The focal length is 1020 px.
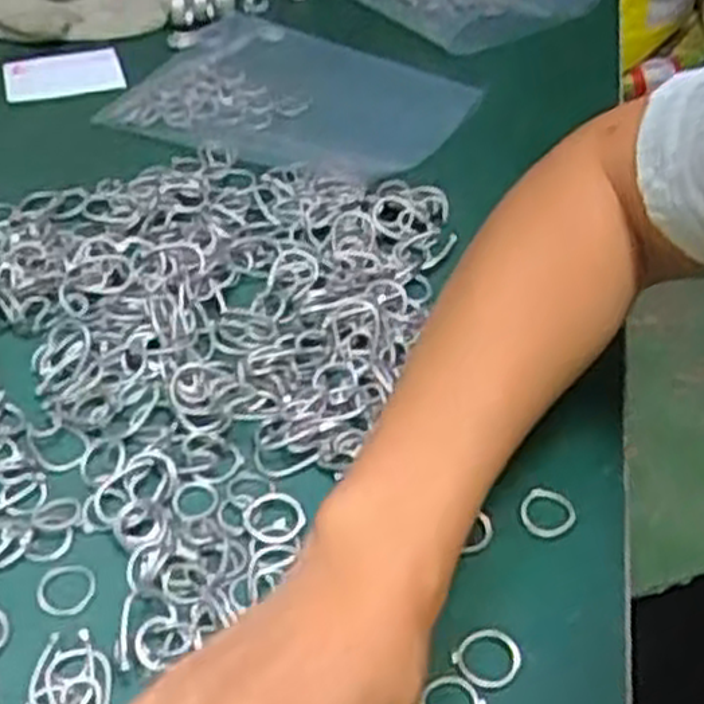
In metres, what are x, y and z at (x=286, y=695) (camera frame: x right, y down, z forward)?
(-0.018, 0.095, 0.285)

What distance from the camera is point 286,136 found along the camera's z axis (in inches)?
23.93

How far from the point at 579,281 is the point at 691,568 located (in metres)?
1.08

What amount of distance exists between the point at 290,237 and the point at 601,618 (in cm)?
25.7

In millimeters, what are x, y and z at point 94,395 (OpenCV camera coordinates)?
(-115, 20, 463)

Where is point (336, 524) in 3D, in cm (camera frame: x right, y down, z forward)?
(-0.5, 5.6, 33.1)

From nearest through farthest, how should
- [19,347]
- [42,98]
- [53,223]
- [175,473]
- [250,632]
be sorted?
[250,632] < [175,473] < [19,347] < [53,223] < [42,98]

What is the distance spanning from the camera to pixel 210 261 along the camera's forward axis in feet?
1.69

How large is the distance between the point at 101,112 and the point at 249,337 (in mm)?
241

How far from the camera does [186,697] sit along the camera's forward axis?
291mm

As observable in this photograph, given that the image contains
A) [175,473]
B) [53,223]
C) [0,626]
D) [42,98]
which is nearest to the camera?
[0,626]

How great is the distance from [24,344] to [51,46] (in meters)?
0.30

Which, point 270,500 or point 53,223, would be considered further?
point 53,223

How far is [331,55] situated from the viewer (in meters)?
0.68

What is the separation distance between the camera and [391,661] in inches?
11.94

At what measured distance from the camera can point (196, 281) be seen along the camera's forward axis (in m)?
0.51

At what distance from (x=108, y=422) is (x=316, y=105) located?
0.27 metres

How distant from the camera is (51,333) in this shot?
491 millimetres

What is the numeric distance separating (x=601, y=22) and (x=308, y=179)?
0.28 metres

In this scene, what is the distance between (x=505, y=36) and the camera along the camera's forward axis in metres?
0.69

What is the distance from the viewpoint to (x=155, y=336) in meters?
0.48

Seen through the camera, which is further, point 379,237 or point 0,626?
point 379,237

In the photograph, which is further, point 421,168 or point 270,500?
point 421,168
